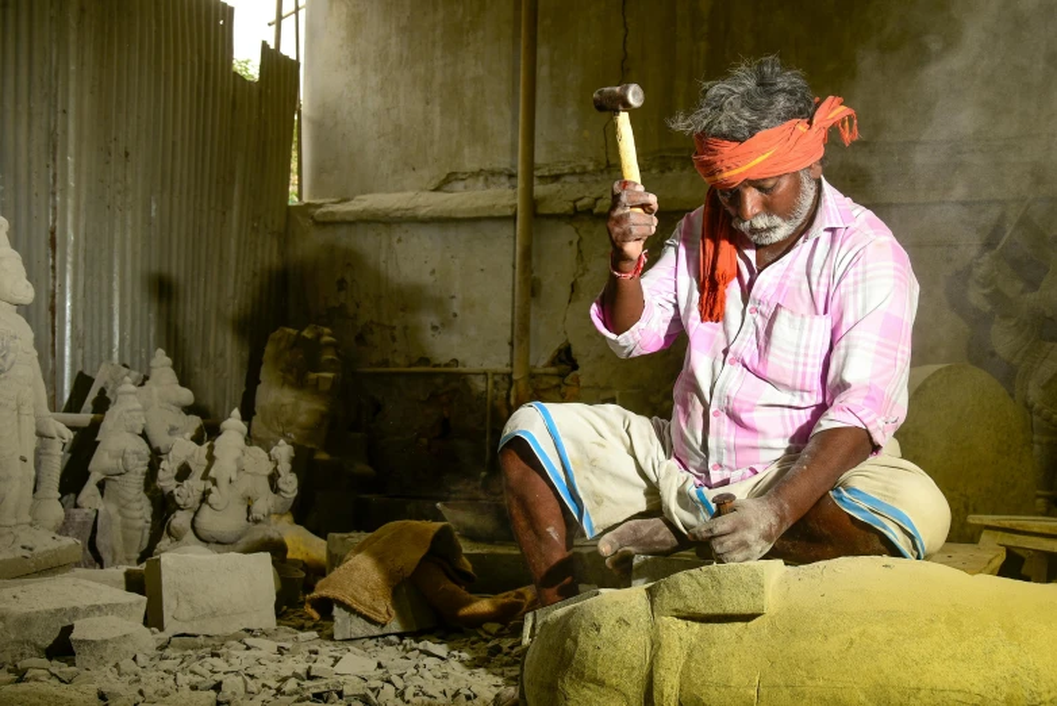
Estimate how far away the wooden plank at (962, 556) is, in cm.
350.0
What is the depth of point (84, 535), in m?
5.242
